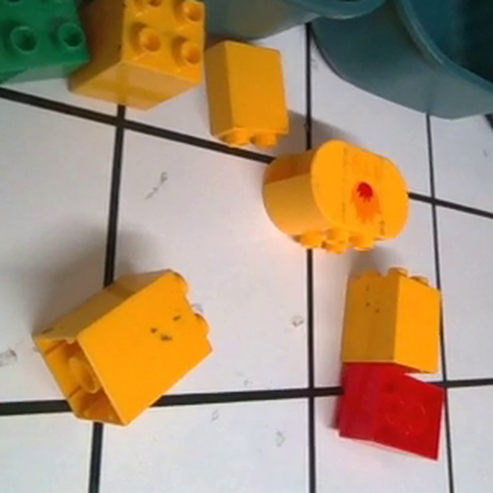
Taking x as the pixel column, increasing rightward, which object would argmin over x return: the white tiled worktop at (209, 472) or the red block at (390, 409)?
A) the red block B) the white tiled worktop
B) the white tiled worktop
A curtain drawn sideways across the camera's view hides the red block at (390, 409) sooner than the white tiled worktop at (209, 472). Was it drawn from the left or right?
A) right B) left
A) right
